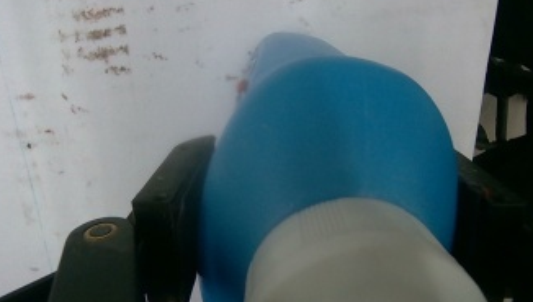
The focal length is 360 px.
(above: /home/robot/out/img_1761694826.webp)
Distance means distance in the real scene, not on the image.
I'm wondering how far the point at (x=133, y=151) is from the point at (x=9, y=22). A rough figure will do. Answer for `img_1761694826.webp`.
3 inches.
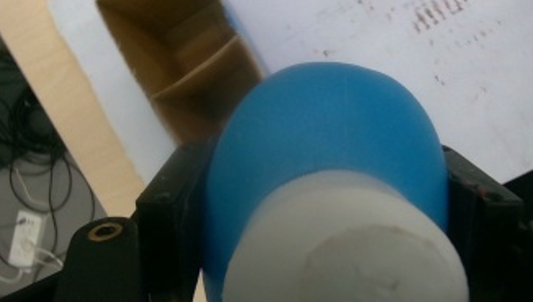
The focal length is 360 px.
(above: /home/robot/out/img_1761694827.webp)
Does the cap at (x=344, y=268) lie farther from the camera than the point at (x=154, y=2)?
No.
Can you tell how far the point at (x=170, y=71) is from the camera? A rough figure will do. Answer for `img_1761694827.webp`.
17 inches.
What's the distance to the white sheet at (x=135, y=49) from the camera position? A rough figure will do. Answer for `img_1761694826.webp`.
7 inches.
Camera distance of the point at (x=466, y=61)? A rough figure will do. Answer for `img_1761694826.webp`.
8 inches.
